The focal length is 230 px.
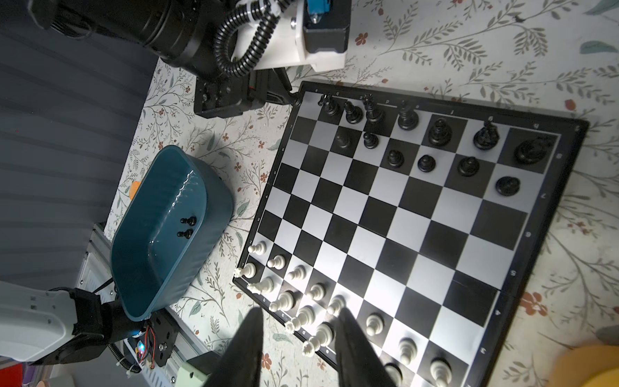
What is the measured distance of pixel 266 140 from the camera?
0.359 metres

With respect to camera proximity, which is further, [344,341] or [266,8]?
[266,8]

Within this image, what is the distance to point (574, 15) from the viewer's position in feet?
0.700

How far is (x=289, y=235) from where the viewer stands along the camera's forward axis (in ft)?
0.986

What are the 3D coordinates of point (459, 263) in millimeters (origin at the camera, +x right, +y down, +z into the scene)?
(134, 59, 217)

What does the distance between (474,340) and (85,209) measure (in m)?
0.783

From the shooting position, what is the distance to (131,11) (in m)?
0.131

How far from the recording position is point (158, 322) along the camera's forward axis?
408mm

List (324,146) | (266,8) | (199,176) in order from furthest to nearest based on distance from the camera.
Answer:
(199,176)
(324,146)
(266,8)

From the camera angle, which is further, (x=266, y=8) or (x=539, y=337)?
(x=539, y=337)

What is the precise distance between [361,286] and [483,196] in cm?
13.9

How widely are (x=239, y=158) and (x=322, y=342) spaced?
27.1 cm

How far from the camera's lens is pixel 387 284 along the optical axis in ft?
0.794

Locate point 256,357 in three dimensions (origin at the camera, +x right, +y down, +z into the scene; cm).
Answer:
(-1.7, 4.9, 7.6)

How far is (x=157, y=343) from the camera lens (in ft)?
1.322

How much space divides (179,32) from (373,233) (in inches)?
9.17

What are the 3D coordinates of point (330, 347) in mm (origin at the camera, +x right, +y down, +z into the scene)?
(23, 155, 260)

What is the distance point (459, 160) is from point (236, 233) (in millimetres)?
302

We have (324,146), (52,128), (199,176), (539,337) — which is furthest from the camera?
(52,128)

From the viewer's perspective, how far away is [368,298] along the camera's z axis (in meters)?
0.248

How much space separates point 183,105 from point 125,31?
36.9cm

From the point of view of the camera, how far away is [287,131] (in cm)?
32.3

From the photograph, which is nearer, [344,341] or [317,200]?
[344,341]
